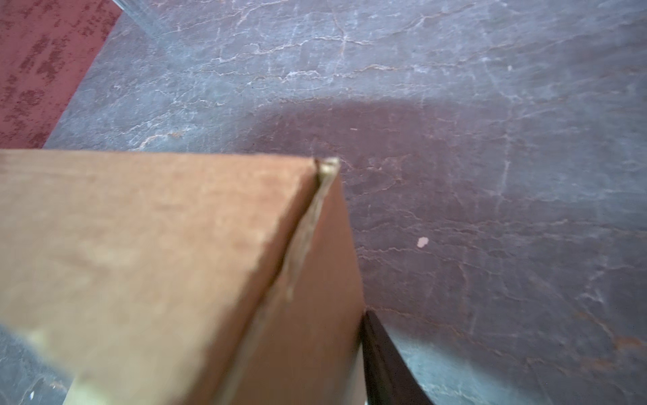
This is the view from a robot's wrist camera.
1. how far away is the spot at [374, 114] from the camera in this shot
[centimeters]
18.7cm
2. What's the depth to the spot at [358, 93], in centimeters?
19.9cm
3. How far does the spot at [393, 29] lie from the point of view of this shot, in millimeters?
205mm
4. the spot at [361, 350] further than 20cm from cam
no
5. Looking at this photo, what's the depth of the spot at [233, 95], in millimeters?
262mm
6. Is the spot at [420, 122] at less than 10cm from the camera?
no
